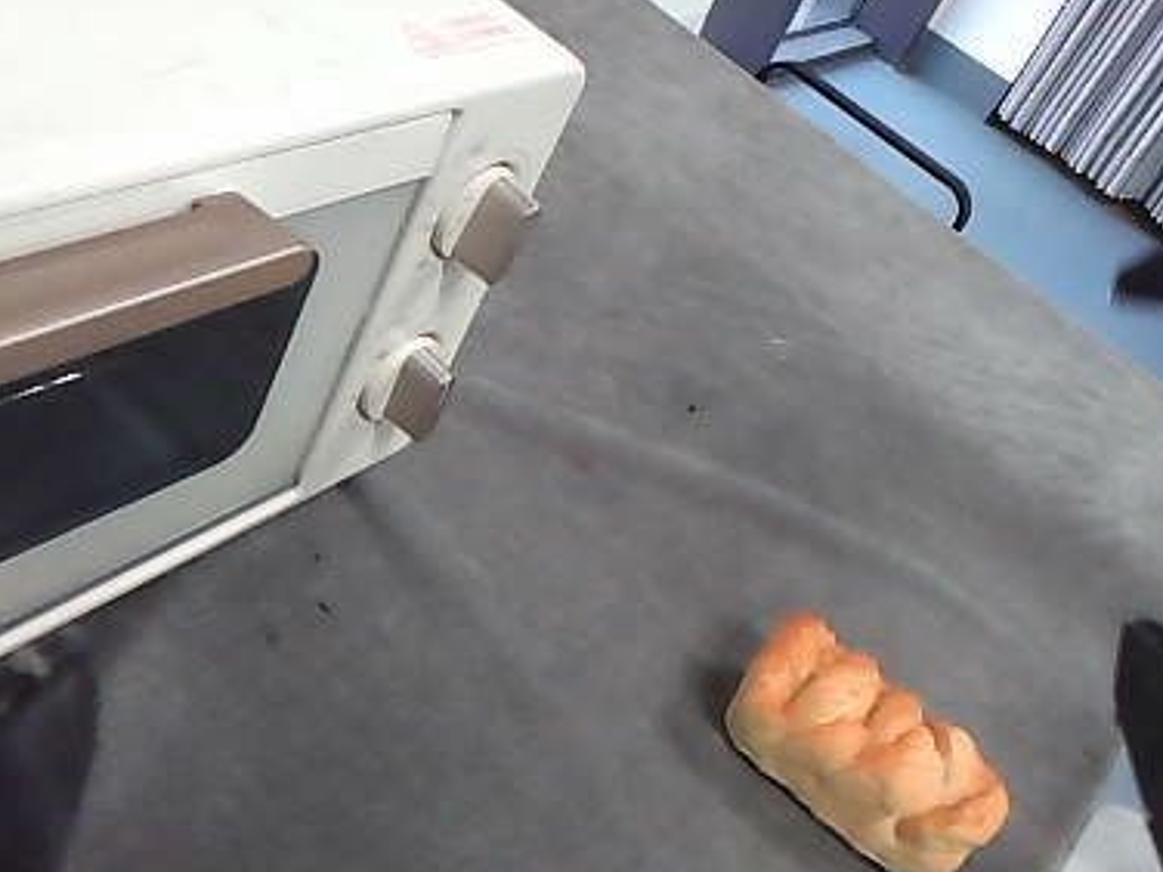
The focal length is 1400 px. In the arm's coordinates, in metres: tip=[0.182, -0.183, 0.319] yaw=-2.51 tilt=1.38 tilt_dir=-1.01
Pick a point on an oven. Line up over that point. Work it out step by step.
Oven: at (1, 115)
Going straight down, the gripper lands: below the picture
Error right in the picture ≈ -0.112 m
Error up in the picture ≈ 0.189 m
Picture right, in the arm's axes = (cos(yaw), sin(yaw)) = (cos(-2.51), sin(-2.51)) = (-0.807, -0.590)
Picture up, in the arm's axes = (-sin(yaw), cos(yaw)) = (0.590, -0.807)
Move = error right × picture right + error up × picture up = -0.112 × (-0.807, -0.590) + 0.189 × (0.590, -0.807) = (0.202, -0.086) m
Target = tip + move = (0.182, -0.183) + (0.202, -0.086) = (0.384, -0.269) m
Length of the move = √(0.202² + (-0.086)²) = 0.220 m
Already lined up (within 0.02 m)? 0.220 ≥ 0.02, so no
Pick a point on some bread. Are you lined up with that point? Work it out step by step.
Bread: at (867, 749)
Going straight down, the gripper lands: below the picture
Error right in the picture ≈ 0.194 m
Error up in the picture ≈ 0.262 m
Picture right, in the arm's axes = (cos(yaw), sin(yaw)) = (cos(-2.51), sin(-2.51)) = (-0.807, -0.590)
Picture up, in the arm's axes = (-sin(yaw), cos(yaw)) = (0.590, -0.807)
Move = error right × picture right + error up × picture up = 0.194 × (-0.807, -0.590) + 0.262 × (0.590, -0.807) = (-0.002, -0.326) m
Target = tip + move = (0.182, -0.183) + (-0.002, -0.326) = (0.180, -0.509) m
Length of the move = √((-0.002)² + (-0.326)²) = 0.326 m
Lined up (within 0.02 m)? 0.326 ≥ 0.02, so no
